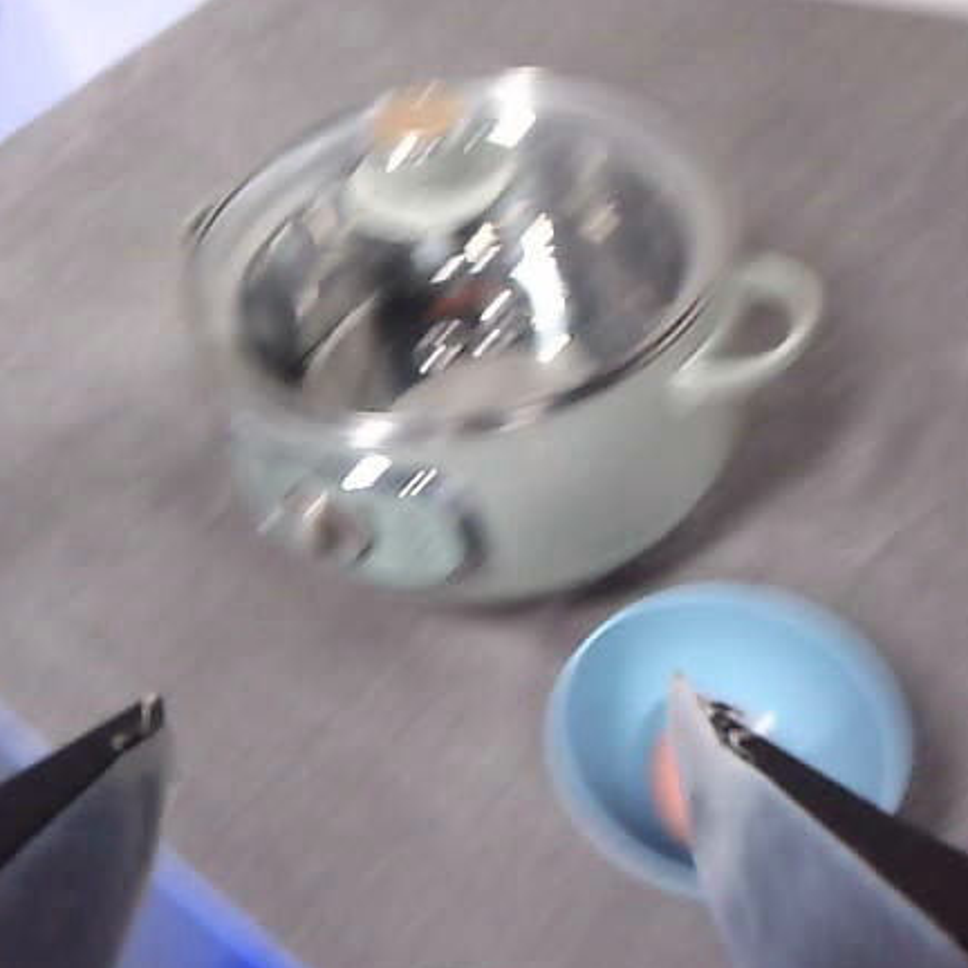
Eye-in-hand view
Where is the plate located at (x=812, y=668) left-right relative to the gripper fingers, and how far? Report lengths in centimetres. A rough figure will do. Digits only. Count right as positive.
15
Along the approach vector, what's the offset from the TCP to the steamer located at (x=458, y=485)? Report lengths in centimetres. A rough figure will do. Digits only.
25
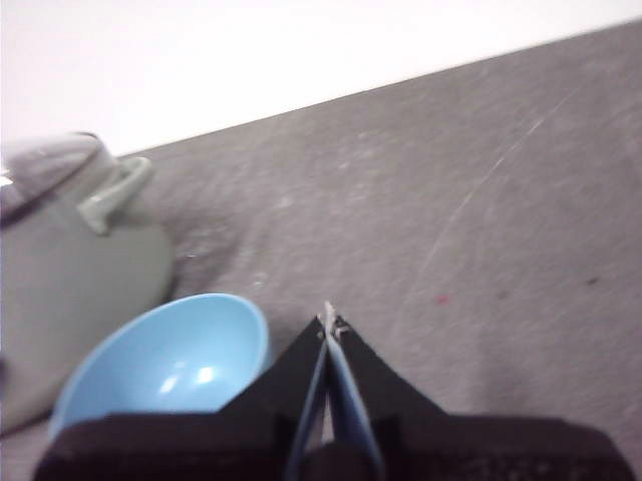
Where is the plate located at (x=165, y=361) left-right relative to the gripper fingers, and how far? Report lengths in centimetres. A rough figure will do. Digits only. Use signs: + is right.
-11
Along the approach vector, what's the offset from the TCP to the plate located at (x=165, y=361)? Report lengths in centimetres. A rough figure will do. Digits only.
13
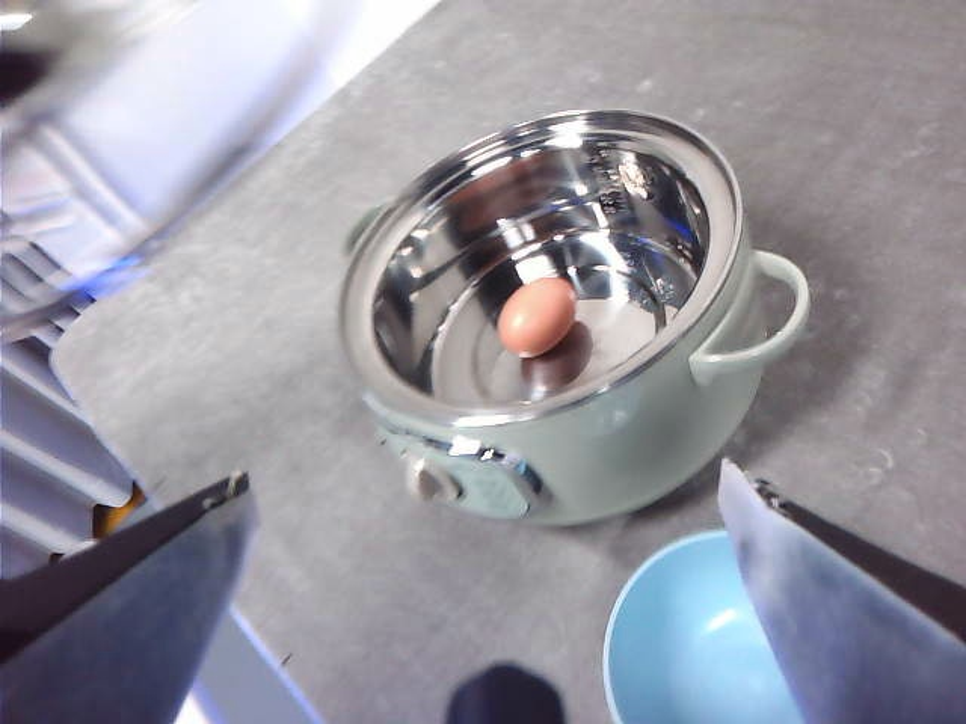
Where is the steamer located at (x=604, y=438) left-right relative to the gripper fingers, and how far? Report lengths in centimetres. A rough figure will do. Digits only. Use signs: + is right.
5
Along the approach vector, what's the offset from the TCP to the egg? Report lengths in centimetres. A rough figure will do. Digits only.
28
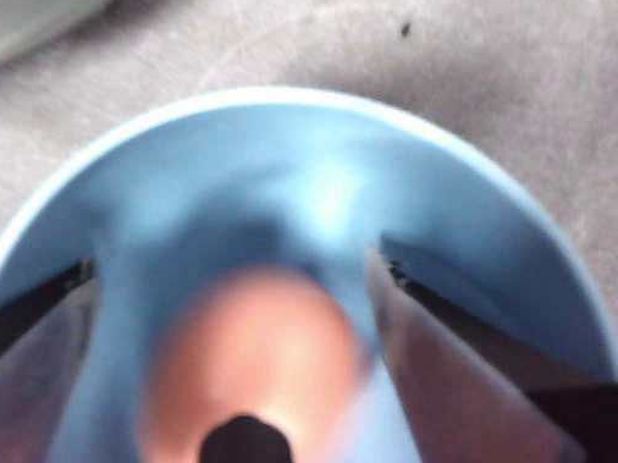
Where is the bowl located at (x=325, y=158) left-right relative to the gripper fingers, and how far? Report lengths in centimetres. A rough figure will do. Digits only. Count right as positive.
2
